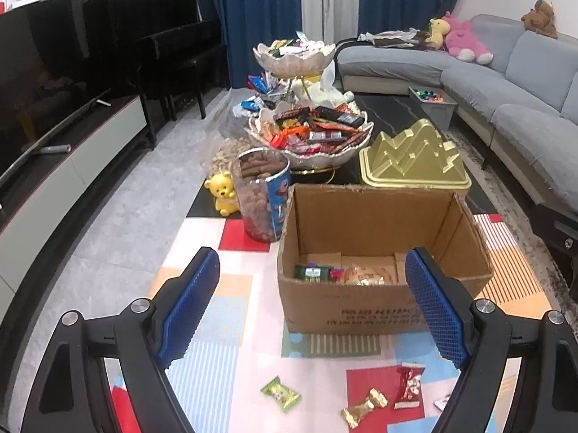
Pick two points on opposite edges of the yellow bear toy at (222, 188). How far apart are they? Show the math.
Real size ≈ 8.3 cm
Edge pixels: (215, 174), (233, 212)
Size in the image = √((233 - 215)² + (212 - 174)²) = 42 px
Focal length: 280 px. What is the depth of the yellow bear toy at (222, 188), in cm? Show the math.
Depth = focal length · real size / size in the image = 280 · 8.3 / 42 = 55.3 cm
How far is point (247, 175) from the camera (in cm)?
48.1
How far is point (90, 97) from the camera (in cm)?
122.9
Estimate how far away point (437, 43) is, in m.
2.065
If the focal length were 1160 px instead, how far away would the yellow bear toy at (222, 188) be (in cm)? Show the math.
Depth = focal length · real size / size in the image = 1160 · 8.3 / 42 = 229.2 cm
